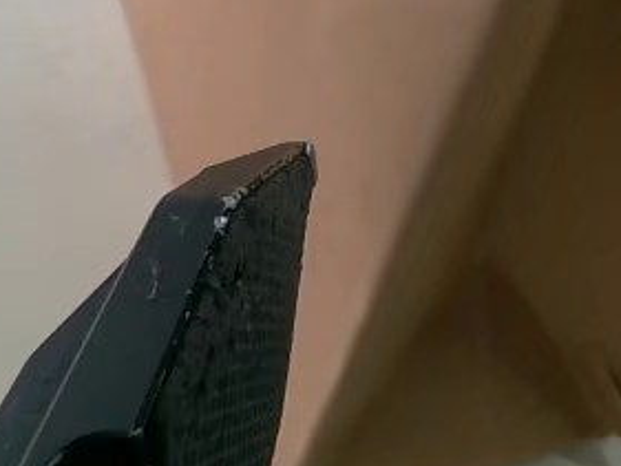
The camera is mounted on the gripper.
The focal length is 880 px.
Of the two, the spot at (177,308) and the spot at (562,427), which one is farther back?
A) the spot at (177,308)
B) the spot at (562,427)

B

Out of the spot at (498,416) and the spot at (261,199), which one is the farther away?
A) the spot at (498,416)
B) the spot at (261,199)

A

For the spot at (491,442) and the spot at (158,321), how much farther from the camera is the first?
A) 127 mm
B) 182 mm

A

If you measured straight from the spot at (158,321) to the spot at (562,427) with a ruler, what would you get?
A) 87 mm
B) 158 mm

B

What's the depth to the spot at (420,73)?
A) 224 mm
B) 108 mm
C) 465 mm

B

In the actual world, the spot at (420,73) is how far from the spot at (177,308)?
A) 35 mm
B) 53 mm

B

